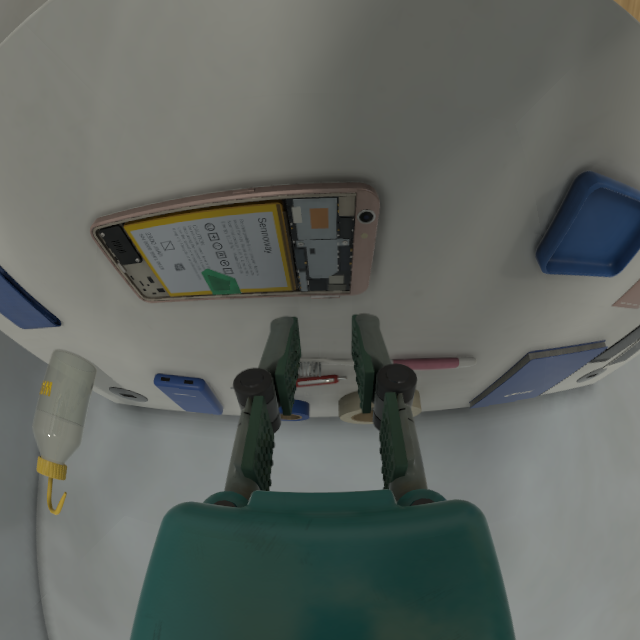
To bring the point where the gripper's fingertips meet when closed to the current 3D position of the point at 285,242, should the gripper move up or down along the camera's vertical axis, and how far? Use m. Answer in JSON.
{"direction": "up", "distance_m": 0.052}

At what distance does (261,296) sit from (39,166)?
151 millimetres

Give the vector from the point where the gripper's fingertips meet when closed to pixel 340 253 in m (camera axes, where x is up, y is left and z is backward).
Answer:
(0.048, -0.007, -0.005)

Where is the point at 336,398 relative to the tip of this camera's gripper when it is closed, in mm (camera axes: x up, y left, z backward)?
(-91, -20, -245)

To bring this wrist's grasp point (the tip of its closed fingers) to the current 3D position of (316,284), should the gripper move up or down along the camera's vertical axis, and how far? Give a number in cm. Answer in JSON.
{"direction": "up", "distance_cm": 3.5}

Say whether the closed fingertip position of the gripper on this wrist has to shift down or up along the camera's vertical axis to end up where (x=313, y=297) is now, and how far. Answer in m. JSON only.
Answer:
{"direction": "up", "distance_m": 0.029}

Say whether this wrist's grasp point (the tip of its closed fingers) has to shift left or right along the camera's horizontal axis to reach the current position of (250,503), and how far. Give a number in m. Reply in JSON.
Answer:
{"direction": "left", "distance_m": 0.018}

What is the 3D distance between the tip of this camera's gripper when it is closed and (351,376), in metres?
0.180

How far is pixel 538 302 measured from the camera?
7.26 inches

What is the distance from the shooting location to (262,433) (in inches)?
3.37

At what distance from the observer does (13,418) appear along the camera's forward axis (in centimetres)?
36.0

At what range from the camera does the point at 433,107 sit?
0.080 metres

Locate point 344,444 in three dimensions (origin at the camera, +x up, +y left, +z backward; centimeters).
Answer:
(-21.2, -4.2, -46.1)

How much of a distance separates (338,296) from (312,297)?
0.016 m

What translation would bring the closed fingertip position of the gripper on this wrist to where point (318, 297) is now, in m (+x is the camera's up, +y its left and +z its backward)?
(0.029, 0.004, -0.039)

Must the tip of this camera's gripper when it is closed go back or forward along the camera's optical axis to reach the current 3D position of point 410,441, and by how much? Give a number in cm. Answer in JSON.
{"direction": "back", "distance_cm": 6.0}

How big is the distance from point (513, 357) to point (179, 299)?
33.4 cm

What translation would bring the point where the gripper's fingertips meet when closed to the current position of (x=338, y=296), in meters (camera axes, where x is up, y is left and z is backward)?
(0.030, -0.008, -0.038)

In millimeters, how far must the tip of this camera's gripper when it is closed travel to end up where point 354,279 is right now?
46
